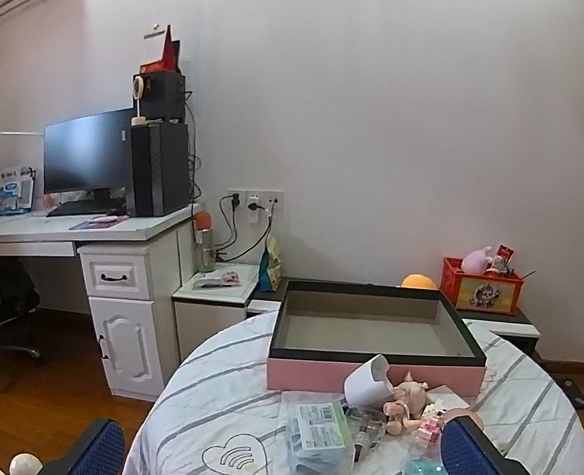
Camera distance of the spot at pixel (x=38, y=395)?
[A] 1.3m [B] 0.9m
A
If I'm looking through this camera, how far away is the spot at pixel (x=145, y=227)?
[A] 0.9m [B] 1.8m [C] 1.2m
C
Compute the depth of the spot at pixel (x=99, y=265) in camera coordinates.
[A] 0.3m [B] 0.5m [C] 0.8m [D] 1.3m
D
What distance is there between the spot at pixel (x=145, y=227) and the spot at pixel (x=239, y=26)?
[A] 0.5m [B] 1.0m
B
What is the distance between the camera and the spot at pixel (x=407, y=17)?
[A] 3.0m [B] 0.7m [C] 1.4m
C
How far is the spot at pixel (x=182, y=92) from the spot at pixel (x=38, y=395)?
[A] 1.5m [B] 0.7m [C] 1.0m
A
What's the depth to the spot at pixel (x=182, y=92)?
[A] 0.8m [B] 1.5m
B
